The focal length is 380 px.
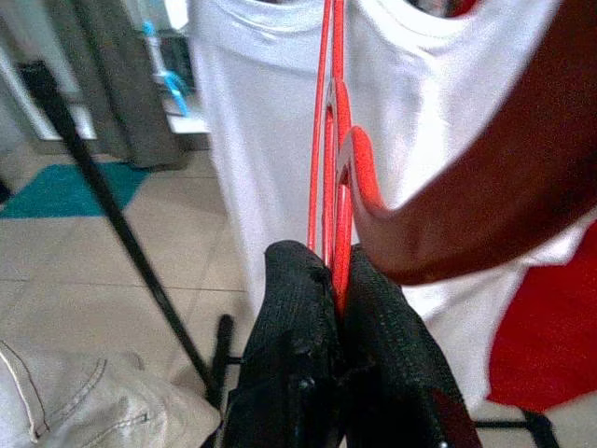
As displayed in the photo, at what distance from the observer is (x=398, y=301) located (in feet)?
0.231

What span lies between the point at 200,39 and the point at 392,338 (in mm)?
449

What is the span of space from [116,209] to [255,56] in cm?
26.9

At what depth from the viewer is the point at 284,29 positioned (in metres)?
0.313

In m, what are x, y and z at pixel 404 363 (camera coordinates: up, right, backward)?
(-0.023, 0.017, -0.061)

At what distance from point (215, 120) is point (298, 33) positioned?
0.705ft

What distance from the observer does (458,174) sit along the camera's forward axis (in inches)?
2.48

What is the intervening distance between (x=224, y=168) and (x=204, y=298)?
62.4 cm

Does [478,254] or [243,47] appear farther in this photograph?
[243,47]

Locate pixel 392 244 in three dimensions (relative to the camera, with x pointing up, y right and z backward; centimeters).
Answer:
(-0.4, 1.7, -6.6)

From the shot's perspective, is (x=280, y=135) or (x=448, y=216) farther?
(x=280, y=135)

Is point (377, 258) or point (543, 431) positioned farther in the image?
point (543, 431)

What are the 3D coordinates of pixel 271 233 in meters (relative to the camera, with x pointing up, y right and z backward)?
(-0.022, -0.040, -0.567)

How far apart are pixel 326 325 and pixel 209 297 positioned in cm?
105.1

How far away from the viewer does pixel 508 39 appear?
0.911 feet

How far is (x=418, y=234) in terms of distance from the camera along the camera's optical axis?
65 millimetres

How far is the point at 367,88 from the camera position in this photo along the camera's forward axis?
28.3 cm

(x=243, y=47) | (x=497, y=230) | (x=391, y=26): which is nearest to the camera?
(x=497, y=230)

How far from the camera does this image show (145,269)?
0.559 metres

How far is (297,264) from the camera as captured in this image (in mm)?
79

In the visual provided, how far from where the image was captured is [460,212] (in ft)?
0.201

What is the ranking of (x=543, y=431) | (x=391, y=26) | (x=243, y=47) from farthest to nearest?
(x=543, y=431) > (x=243, y=47) > (x=391, y=26)

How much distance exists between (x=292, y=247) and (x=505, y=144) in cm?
5.0
